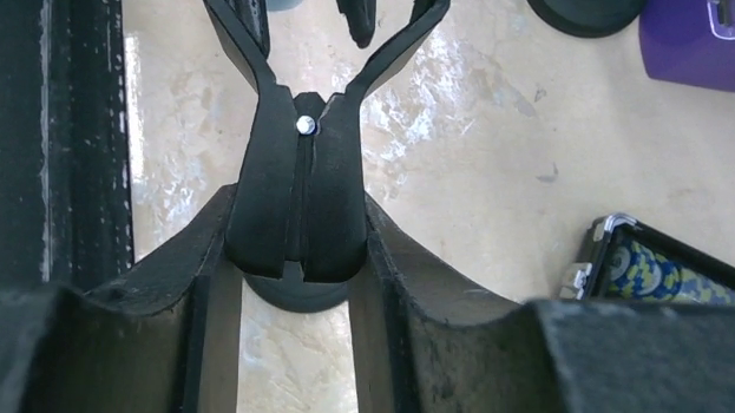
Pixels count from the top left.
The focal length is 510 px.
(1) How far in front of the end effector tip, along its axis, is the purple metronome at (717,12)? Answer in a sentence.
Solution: The remaining forward travel before the fingers are even with the purple metronome at (717,12) is 9.8 in.
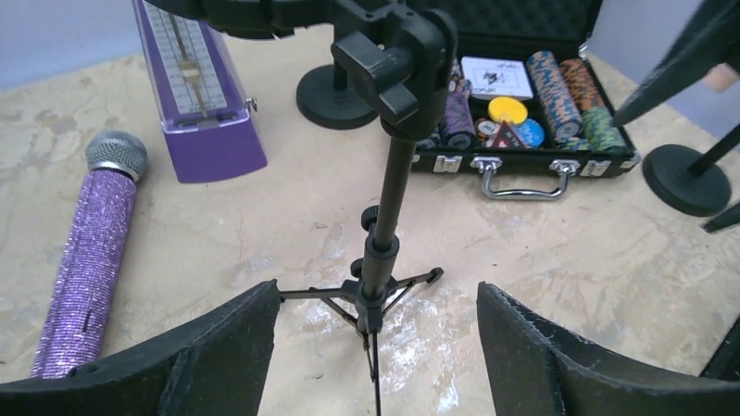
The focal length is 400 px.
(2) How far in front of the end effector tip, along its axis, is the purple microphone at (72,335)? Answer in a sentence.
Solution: The remaining forward travel before the fingers are even with the purple microphone at (72,335) is 2.1 in.
